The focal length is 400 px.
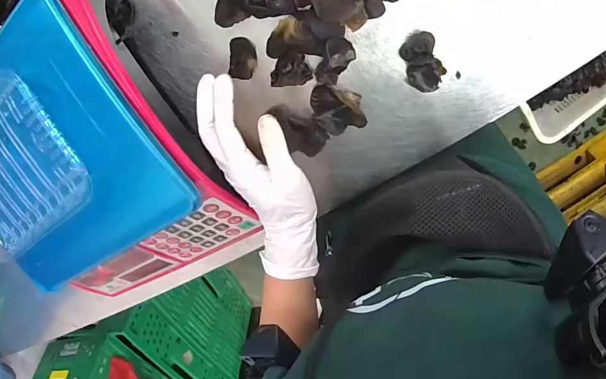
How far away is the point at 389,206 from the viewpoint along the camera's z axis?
36.4 cm

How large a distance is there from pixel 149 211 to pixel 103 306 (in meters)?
0.605

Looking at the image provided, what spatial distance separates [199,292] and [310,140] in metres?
1.183

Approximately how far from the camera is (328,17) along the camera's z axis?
298 mm

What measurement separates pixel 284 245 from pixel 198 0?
0.231m

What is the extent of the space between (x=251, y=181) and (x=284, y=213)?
37 mm

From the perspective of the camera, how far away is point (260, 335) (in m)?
0.271

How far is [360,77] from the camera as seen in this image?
1.144ft

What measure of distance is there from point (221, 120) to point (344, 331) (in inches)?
7.28

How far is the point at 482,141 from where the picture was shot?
48.0cm

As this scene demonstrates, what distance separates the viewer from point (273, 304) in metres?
0.362

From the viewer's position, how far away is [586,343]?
0.514 feet

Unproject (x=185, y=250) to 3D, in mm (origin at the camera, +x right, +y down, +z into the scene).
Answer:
(-129, 69, 416)

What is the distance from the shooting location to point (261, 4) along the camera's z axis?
0.307 m

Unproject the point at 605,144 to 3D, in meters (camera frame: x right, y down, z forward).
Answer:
(1.111, -0.127, 1.137)

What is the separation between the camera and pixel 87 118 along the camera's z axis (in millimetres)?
270

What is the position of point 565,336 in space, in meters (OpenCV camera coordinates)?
(0.140, 0.088, 0.172)
